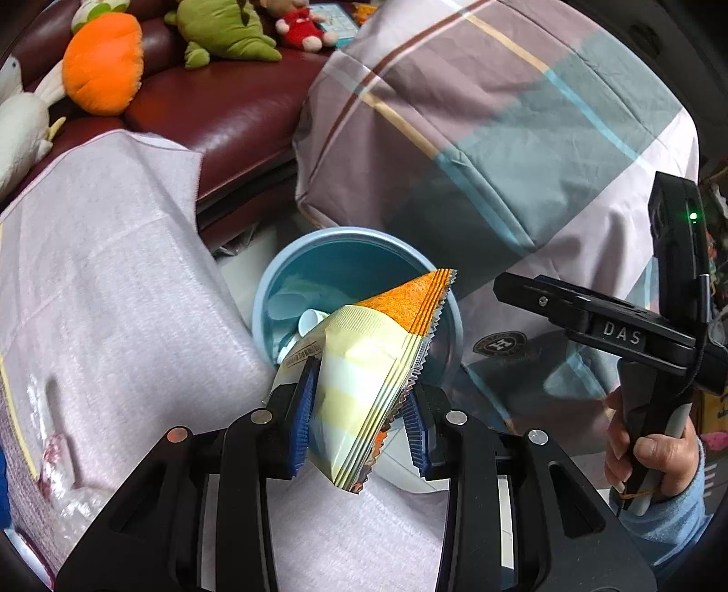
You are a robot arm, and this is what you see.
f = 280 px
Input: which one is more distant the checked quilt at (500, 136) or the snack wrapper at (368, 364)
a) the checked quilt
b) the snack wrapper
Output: a
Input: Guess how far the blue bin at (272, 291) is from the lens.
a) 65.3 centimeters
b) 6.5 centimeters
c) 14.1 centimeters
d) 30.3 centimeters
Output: d
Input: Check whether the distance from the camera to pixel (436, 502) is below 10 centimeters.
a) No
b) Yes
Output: a
